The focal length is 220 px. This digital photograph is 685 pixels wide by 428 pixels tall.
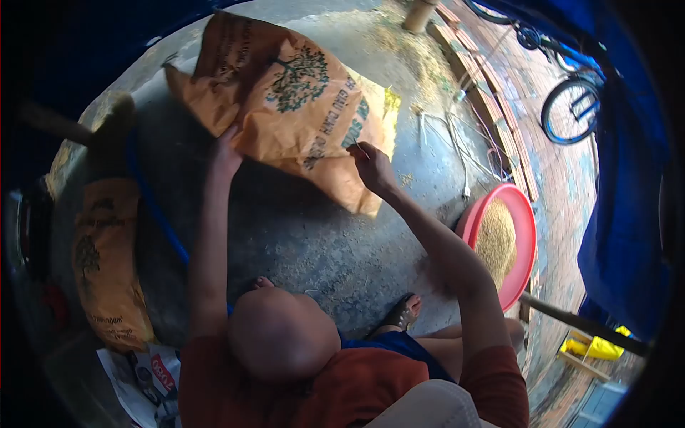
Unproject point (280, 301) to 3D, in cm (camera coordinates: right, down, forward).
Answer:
(-5.8, 8.6, 19.6)

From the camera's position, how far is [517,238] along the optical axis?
0.681 meters

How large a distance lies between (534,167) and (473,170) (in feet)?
1.841

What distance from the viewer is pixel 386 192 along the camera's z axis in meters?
0.366

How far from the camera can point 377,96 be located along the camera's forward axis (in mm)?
566

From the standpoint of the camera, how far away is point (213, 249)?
31.2 centimetres

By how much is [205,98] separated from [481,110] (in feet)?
2.925

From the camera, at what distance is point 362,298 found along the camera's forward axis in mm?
590

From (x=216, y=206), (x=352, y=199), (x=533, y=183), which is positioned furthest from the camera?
(x=533, y=183)

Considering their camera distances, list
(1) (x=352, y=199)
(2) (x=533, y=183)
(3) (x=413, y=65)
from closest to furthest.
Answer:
(1) (x=352, y=199) → (3) (x=413, y=65) → (2) (x=533, y=183)

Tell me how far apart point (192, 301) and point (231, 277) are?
0.539ft

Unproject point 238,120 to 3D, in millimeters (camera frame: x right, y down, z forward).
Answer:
(-192, -175, 354)

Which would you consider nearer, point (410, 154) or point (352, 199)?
point (352, 199)

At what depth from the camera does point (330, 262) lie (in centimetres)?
56.6

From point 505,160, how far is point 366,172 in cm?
67.3

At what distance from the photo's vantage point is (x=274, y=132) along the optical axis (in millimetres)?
394

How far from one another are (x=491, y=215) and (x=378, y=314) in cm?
49.4

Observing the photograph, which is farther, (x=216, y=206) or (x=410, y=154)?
(x=410, y=154)

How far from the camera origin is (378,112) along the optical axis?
559 mm

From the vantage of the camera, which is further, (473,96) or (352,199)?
(473,96)

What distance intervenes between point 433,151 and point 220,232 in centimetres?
63.9

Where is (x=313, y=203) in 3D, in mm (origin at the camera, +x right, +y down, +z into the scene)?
(-68, -24, 551)

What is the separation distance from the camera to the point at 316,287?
0.556 m
